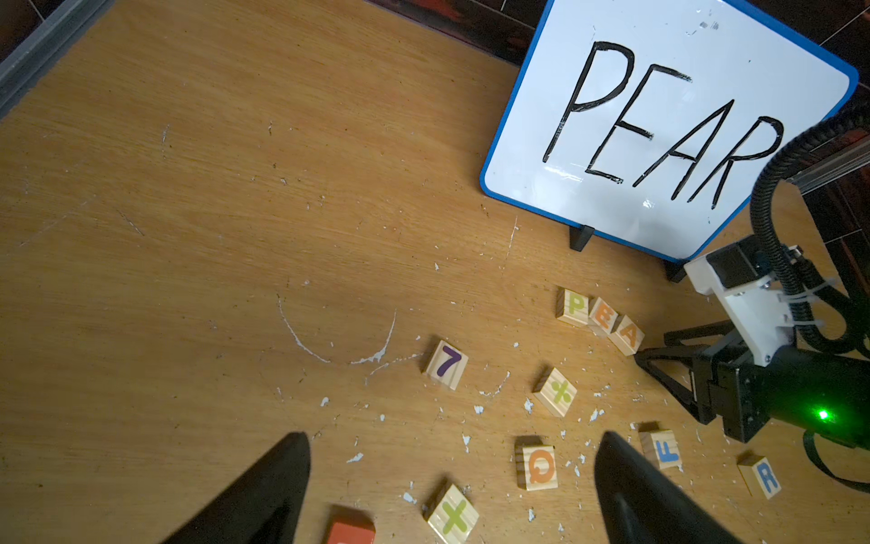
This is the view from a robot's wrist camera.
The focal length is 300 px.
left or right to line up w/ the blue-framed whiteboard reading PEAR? right
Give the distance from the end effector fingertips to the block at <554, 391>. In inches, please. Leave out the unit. 8.8
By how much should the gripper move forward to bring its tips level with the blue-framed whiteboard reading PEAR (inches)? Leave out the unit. 10.5
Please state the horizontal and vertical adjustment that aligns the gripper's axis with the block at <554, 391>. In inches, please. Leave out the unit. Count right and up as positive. (4.2, -5.2)
